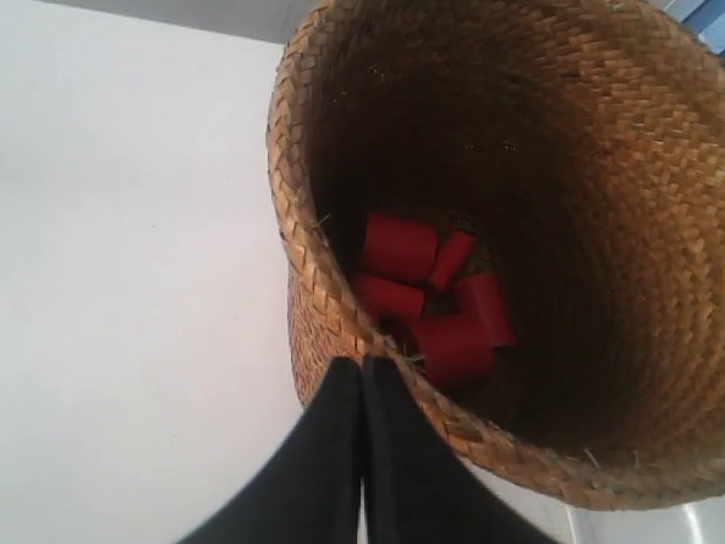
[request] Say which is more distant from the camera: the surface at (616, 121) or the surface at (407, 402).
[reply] The farther one is the surface at (616, 121).
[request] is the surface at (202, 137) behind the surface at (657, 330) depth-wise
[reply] yep
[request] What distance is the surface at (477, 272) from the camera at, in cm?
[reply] Depth: 48.6 cm.
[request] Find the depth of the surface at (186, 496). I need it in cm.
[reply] I'd say 37.2 cm.
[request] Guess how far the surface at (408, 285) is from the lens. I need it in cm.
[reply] It's about 45.3 cm away.
